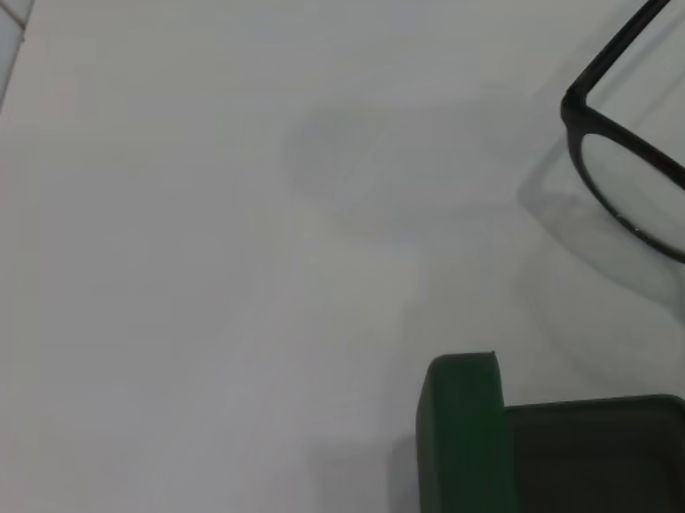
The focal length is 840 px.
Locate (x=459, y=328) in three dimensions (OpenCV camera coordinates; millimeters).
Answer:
(41, 25, 295)

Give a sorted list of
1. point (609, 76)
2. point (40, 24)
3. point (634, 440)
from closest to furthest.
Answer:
1. point (634, 440)
2. point (609, 76)
3. point (40, 24)

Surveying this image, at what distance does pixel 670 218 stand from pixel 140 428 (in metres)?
0.203

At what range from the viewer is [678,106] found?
305 millimetres

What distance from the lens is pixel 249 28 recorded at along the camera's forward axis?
379mm

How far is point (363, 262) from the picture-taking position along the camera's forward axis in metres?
0.316

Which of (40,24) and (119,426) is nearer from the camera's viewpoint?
(119,426)

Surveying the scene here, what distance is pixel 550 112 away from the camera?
12.54 inches

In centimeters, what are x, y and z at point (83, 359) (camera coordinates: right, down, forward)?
(-10.5, 4.2, 33.5)

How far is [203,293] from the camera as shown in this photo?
1.086 feet

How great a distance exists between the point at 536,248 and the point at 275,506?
5.03 inches

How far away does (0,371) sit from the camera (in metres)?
0.344

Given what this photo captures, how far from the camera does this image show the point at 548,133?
0.315 m

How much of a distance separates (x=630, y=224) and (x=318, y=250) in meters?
0.111

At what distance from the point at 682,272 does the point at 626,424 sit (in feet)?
0.178

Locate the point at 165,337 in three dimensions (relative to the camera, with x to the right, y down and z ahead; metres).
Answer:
(-0.070, 0.032, 0.328)

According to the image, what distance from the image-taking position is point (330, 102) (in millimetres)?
349

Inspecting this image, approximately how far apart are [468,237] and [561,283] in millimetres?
37

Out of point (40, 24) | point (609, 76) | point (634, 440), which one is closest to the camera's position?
point (634, 440)

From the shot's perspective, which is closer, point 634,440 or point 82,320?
point 634,440

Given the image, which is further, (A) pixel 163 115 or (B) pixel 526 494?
(A) pixel 163 115

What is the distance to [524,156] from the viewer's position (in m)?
0.314

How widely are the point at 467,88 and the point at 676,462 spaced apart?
15.6 centimetres
